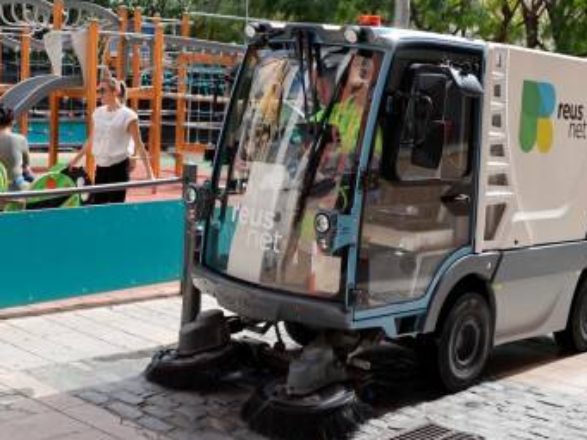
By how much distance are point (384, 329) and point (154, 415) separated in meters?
1.48

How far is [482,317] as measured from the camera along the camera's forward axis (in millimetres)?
7779

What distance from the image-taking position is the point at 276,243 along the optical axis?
694 centimetres

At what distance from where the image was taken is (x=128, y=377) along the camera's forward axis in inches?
295

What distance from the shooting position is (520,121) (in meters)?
7.85

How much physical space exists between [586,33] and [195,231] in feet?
69.4

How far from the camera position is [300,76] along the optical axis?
6985 mm

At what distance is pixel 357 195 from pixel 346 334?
92 centimetres

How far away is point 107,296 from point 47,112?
669 inches

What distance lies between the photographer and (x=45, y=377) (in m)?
7.34

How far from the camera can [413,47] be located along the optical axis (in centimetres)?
688

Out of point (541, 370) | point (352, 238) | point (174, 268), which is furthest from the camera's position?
point (174, 268)

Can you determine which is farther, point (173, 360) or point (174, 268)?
point (174, 268)

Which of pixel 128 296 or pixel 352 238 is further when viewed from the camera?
pixel 128 296

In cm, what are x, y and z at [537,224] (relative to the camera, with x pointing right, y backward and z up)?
(175, -819, -3)

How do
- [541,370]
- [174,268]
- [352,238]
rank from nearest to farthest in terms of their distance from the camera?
[352,238] → [541,370] → [174,268]

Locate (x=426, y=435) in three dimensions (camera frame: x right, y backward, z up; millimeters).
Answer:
(775, -6743, -1267)

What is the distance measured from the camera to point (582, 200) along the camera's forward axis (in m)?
8.70

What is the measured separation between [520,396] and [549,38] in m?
24.2

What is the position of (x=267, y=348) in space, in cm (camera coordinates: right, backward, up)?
(-17, -753, -85)

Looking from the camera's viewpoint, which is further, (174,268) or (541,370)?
(174,268)

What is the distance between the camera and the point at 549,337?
977 cm

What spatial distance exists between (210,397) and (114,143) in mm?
4534
